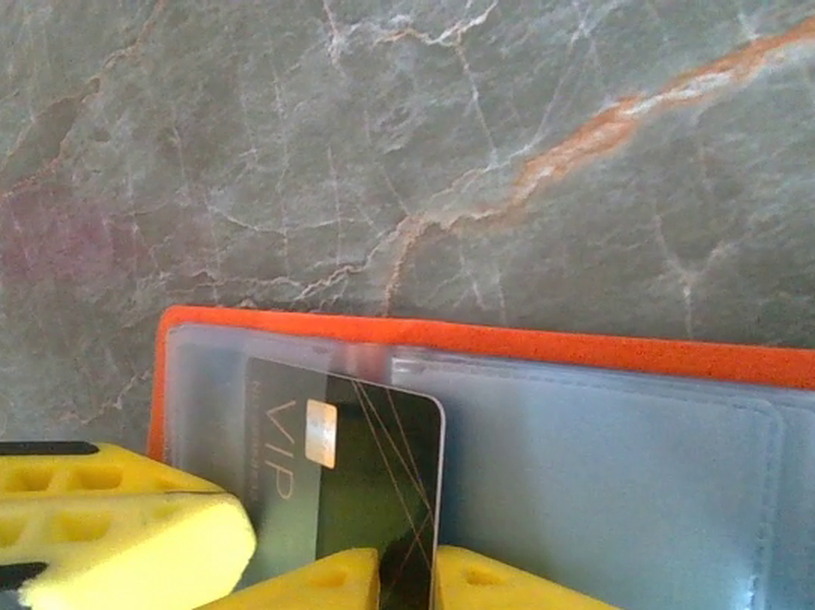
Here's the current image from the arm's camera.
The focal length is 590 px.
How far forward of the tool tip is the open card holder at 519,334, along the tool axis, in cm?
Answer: Approximately 1.8 centimetres.
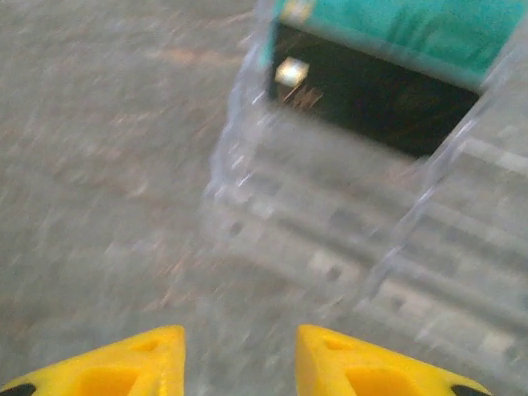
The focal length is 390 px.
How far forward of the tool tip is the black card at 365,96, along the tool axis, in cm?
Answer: Approximately 10.5 centimetres.
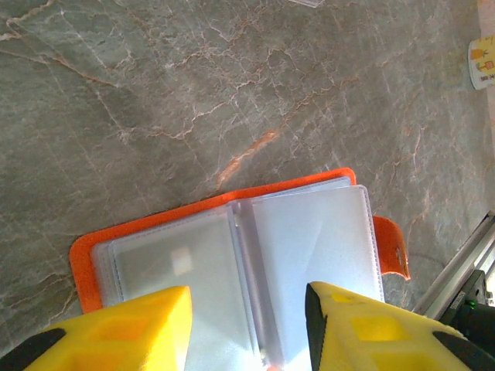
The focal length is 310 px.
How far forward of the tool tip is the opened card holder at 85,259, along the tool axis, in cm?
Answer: Approximately 1.9 centimetres.
